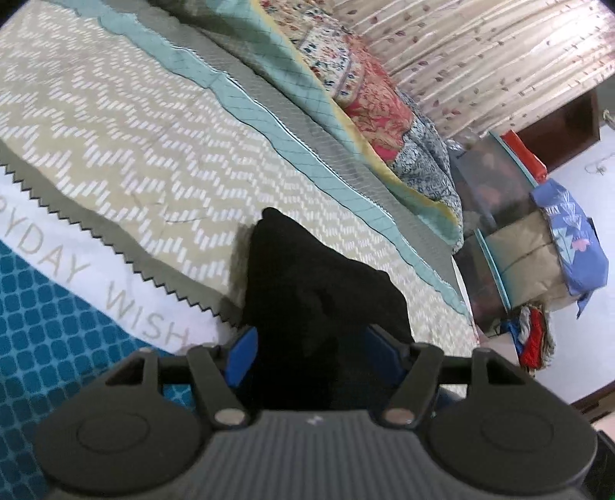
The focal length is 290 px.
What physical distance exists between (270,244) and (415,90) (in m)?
1.40

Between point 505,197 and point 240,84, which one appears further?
point 505,197

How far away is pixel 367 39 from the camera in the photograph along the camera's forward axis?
3.184ft

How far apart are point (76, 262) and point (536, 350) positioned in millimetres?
1152

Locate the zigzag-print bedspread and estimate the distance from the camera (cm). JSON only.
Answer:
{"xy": [115, 127], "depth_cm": 18.3}

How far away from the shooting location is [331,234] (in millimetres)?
411

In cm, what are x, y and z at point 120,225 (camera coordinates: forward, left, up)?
(16.5, 13.6, 2.7)

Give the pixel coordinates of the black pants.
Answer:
[318,292]

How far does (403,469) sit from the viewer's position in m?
0.04

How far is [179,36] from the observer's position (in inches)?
13.24

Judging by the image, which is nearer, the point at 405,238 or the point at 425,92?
the point at 405,238

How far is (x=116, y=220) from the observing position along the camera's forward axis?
0.535 ft

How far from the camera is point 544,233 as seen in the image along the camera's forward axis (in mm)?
842

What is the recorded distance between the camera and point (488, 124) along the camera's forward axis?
1264mm

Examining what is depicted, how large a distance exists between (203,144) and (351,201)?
1.010 feet

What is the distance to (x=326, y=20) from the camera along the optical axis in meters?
0.61

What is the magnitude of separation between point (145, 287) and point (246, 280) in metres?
0.10

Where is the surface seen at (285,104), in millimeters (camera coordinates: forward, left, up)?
(490, 56, 310)

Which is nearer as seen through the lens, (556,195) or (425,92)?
(556,195)
